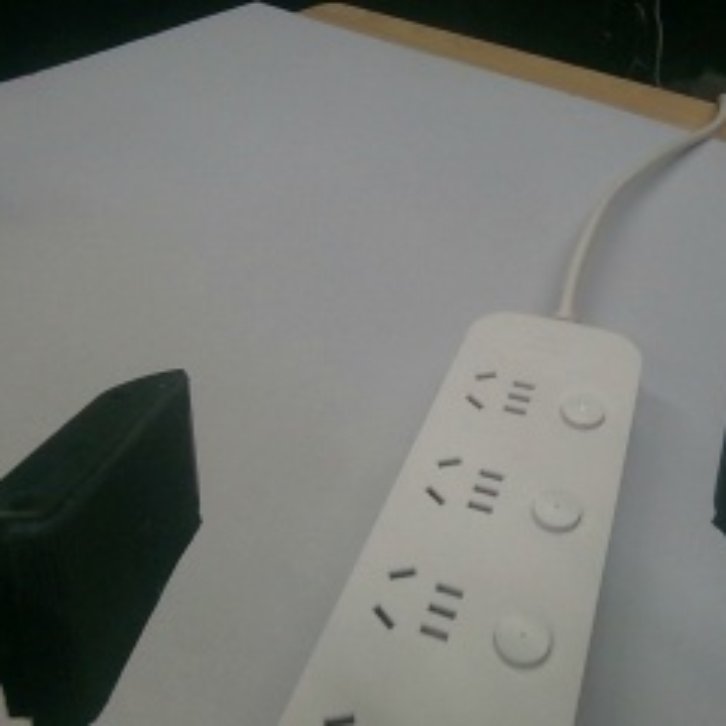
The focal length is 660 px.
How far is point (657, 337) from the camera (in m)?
0.29
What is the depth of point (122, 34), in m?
0.66
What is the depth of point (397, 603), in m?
0.18
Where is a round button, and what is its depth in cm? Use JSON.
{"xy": [524, 639], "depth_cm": 16.8}
